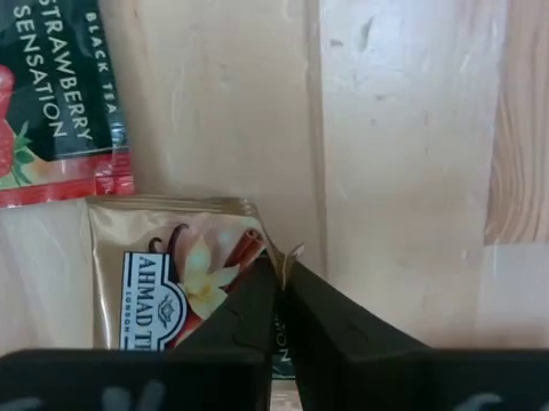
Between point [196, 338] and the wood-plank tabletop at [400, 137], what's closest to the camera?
Point [196, 338].
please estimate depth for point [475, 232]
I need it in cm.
~9 cm.
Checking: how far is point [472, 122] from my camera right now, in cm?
~8 cm.
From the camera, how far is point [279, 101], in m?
~0.08 m.
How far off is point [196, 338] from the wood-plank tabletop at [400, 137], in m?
~0.06 m.
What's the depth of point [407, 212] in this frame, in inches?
~3 in.
